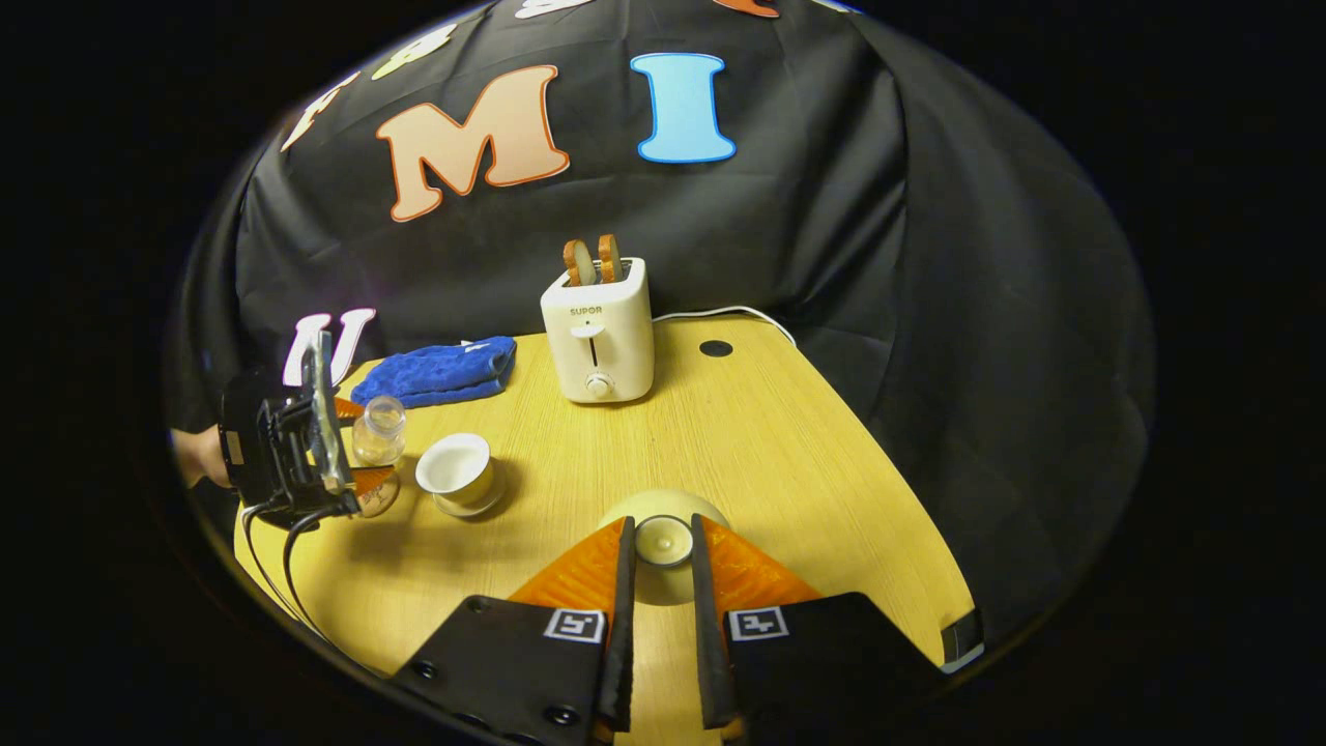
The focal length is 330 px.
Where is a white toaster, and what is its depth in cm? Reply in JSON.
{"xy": [596, 314], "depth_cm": 36.6}
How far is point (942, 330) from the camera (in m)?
0.474
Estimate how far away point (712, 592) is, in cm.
8.3
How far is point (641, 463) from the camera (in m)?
0.359
